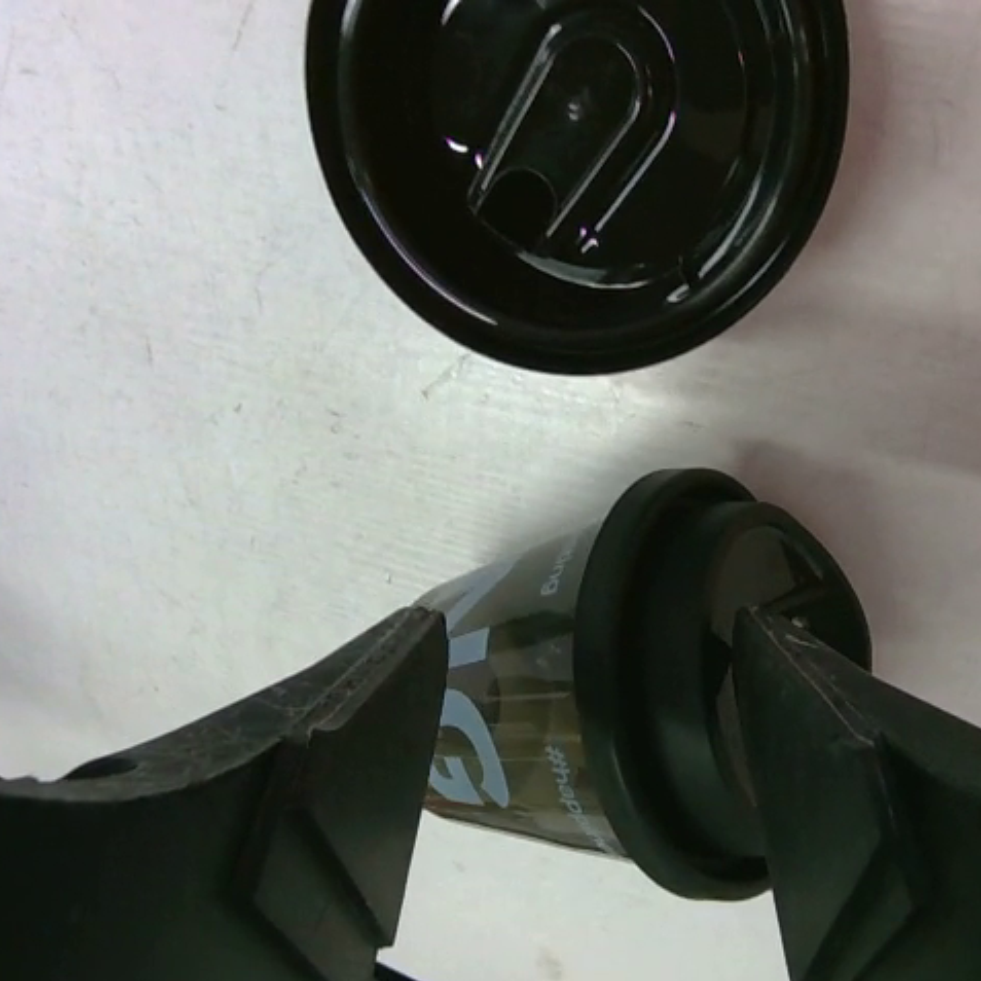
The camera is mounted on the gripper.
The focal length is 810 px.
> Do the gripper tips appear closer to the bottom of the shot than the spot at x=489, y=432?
Yes.
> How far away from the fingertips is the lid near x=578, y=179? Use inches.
Approximately 3.0 inches.
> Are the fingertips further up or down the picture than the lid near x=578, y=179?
Down.
